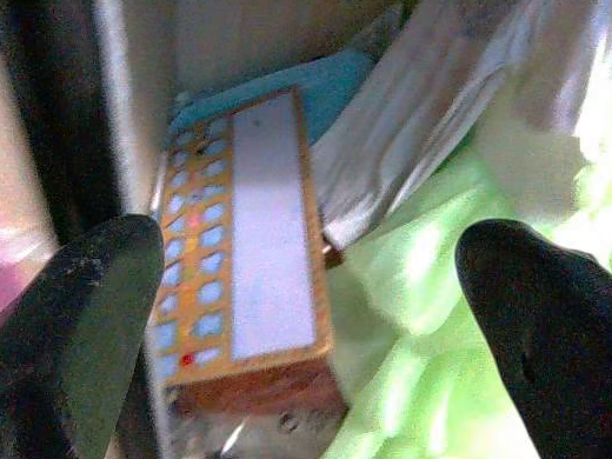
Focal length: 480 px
How far is the spot at pixel (549, 313) from where the picture was taken? [cm] Round it. Reply in plain English. -> Approximately 7 cm.
Depth of the spot at pixel (153, 183) from the viewer? [cm] Round it. Reply in plain English. -> That's 62 cm.
Distance, the spot at pixel (549, 313) to the spot at pixel (51, 288)? [cm] Round it. Reply in plain English. -> Approximately 7 cm.
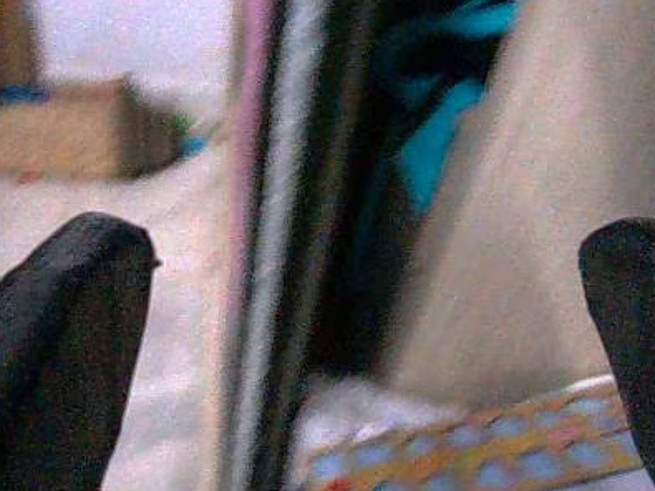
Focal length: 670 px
How far is the spot at pixel (538, 403) from where the picture was taken? [cm] Round it. Reply in plain English. -> Approximately 56 cm.
Depth of the spot at pixel (592, 156) from the viewer? [cm] Round it. Reply in plain English. -> That's 42 cm.
Distance, the spot at pixel (642, 83) to the spot at pixel (587, 153)? [cm] Round it. Reply in plain English. -> Approximately 5 cm.
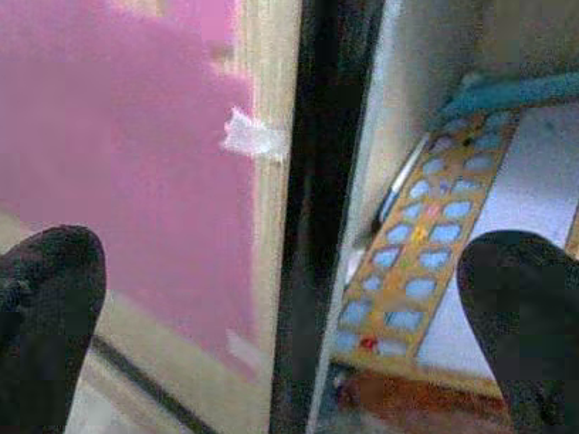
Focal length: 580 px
How far is the spot at pixel (230, 64) from where the picture was taken? [cm] Round it. Reply in plain English. -> Approximately 32 cm.
Depth of the spot at pixel (450, 382) from the viewer? [cm] Round it. Reply in plain English. -> That's 47 cm.
Distance, the spot at pixel (230, 64) to the spot at pixel (459, 396)? [cm] Round it. Reply in plain English. -> Approximately 33 cm.
